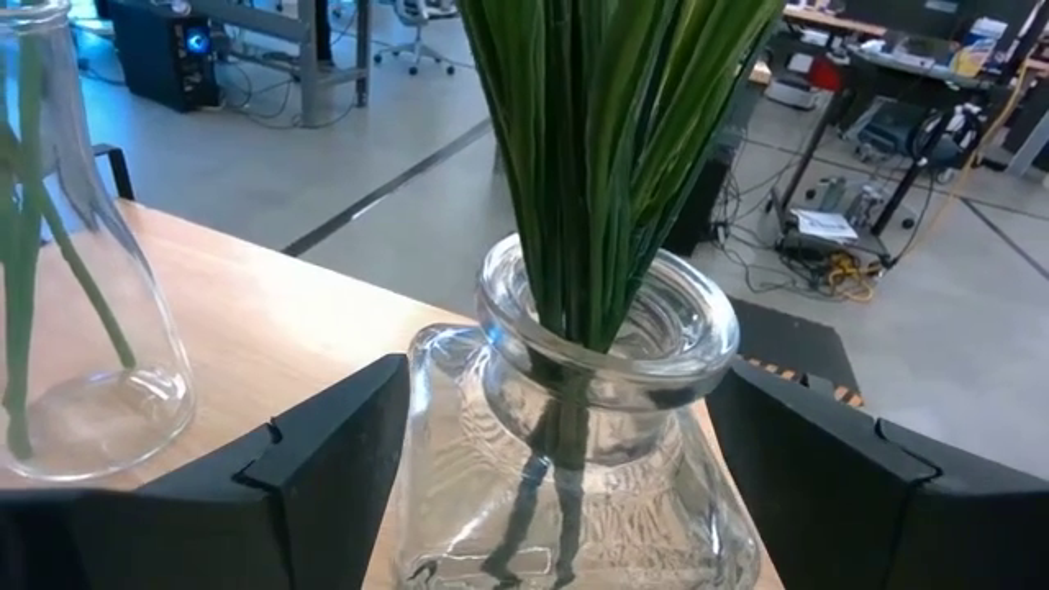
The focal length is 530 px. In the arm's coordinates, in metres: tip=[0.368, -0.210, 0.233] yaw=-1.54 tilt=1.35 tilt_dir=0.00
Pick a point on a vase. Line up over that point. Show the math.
Vase: pixel (92, 361)
Going straight down, the gripper lands at: (573, 381)
Offset right in the image: about -0.146 m
Offset up in the image: about 0.050 m
Image right, in the arm's axes = (cos(yaw), sin(yaw)) = (cos(-1.54), sin(-1.54)) = (0.031, -1.000)
Image up, in the arm's axes = (-sin(yaw), cos(yaw)) = (1.000, 0.031)
Move = offset right * image right + offset up * image up = -0.146 * (0.031, -1.000) + 0.050 * (1.000, 0.031) = (0.045, 0.148) m
Goal = tip + move = (0.368, -0.210) + (0.045, 0.148) = (0.413, -0.062) m
Distance to move = sqrt(0.045^2 + 0.148^2) = 0.155 m
Lined up before the move (within 0.02 m)? 0.155 >= 0.02, so no
